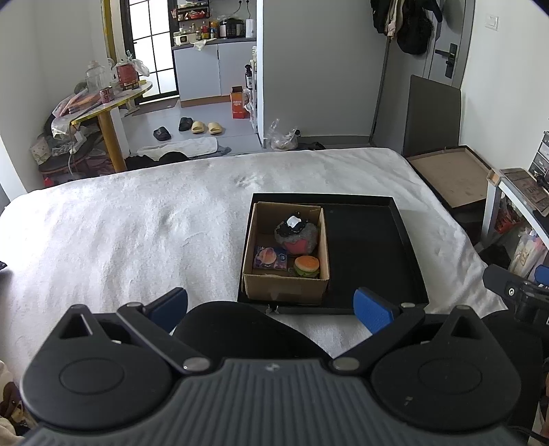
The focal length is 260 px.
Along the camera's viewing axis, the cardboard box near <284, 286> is 431 mm out.
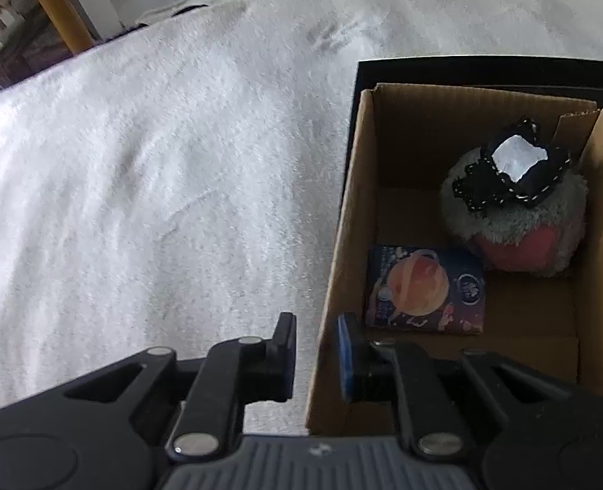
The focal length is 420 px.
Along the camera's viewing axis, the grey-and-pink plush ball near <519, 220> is 200 mm out.
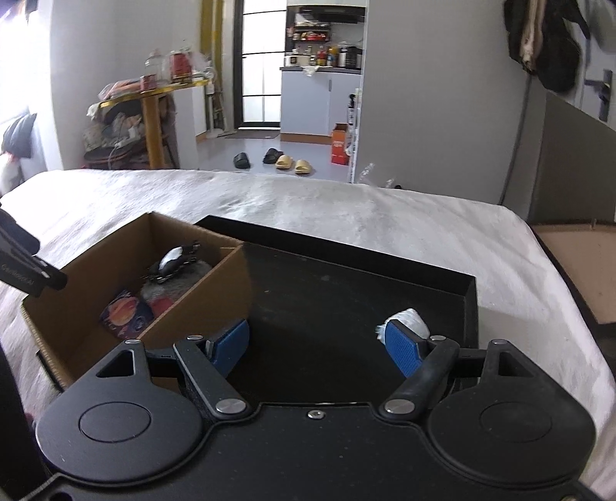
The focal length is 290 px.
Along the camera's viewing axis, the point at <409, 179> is 1484 mm out.
